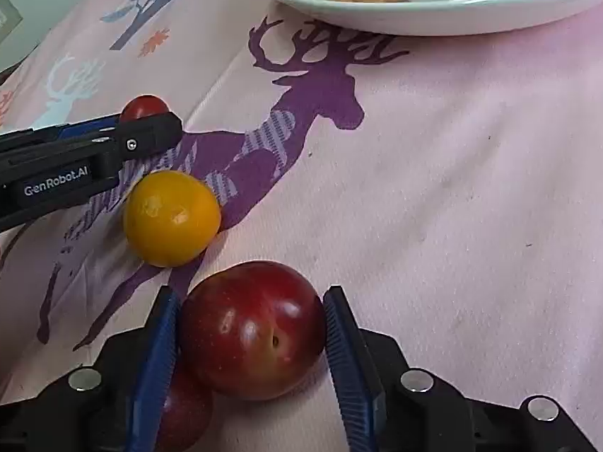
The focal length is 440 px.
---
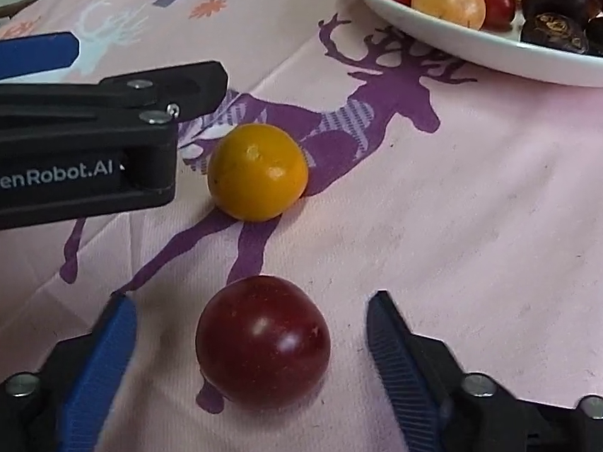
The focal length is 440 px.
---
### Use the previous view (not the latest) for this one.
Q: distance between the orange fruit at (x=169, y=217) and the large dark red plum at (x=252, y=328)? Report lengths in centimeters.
6.2

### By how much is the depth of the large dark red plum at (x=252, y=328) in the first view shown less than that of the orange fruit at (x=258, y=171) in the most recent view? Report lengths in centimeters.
4.8

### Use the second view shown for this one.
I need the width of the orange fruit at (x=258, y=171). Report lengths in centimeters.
3.7

